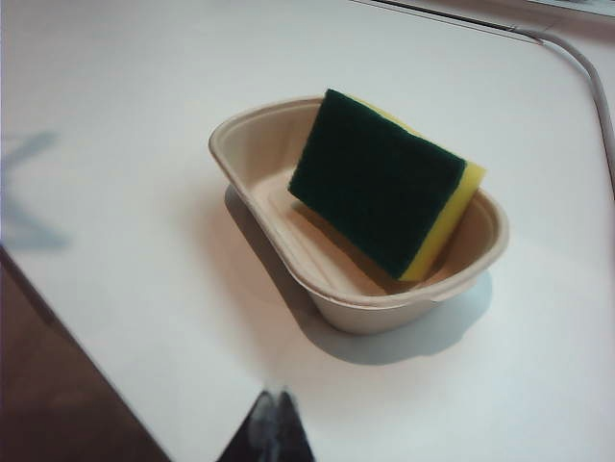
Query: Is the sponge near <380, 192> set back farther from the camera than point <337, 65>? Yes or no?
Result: no
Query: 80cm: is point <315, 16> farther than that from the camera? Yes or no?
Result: no
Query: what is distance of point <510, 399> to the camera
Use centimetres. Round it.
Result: Around 20cm.
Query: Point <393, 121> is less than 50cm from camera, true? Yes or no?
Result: yes
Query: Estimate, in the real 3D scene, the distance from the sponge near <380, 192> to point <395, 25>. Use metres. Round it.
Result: Close to 0.42m.
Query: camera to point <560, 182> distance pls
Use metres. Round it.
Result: Depth: 0.31m.
